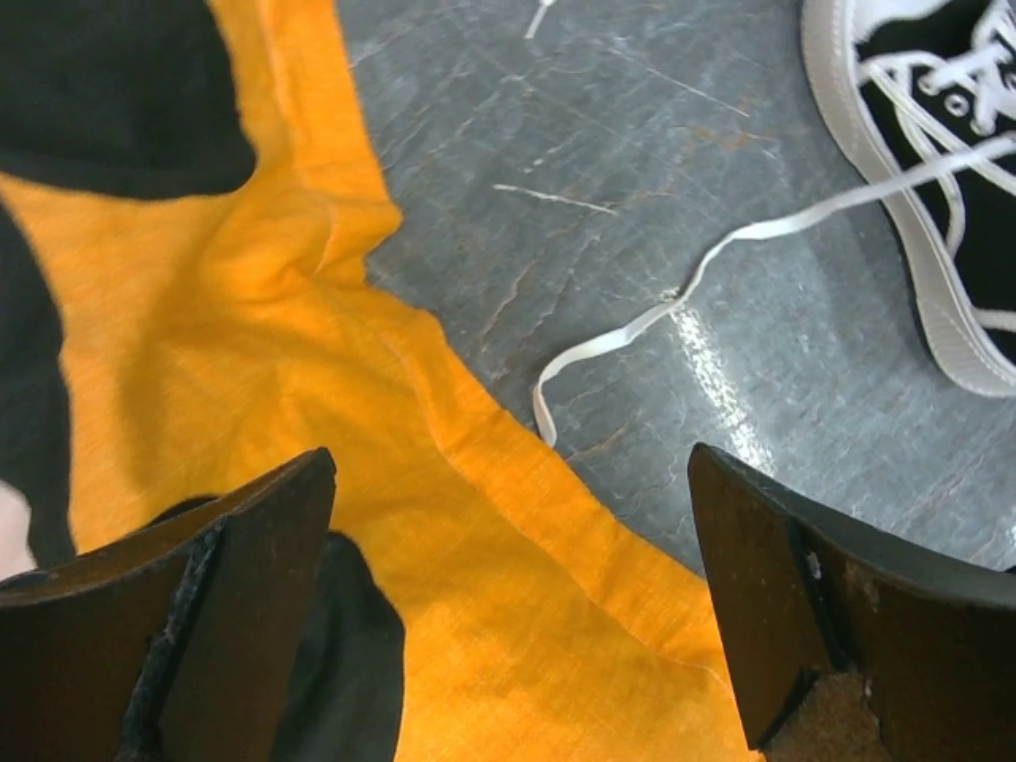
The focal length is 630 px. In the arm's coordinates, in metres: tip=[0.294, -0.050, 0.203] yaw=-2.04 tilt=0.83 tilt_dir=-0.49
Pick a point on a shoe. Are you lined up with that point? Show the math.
Shoe: at (912, 78)
Where the gripper would land, going straight down: (506, 400)
Gap right in the image ≈ 0.192 m
Gap up in the image ≈ 0.154 m
Image right, in the arm's axes = (cos(yaw), sin(yaw)) = (cos(-2.04), sin(-2.04)) = (-0.452, -0.892)
Image up, in the arm's axes = (-sin(yaw), cos(yaw)) = (0.892, -0.452)
Move = gap right × image right + gap up × image up = 0.192 × (-0.452, -0.892) + 0.154 × (0.892, -0.452) = (0.051, -0.241) m
Target = tip + move = (0.294, -0.050) + (0.051, -0.241) = (0.345, -0.291) m
Length of the move = √(0.051² + (-0.241)²) = 0.246 m
Lined up (within 0.02 m)? 0.246 ≥ 0.02, so no
